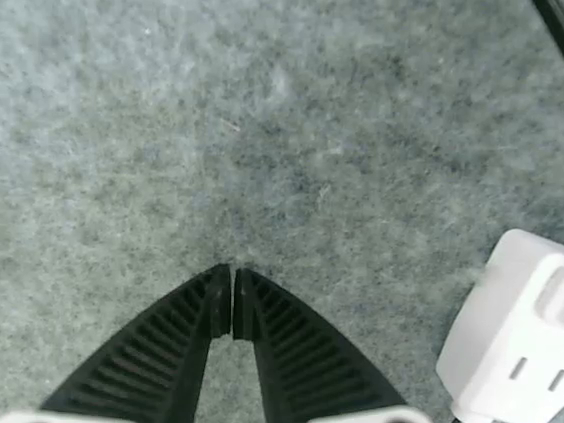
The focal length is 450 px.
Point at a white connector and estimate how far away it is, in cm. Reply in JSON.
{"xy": [508, 362], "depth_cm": 11.7}
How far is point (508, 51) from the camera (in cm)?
11.2
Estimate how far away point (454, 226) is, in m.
0.12
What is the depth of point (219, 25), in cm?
10.7
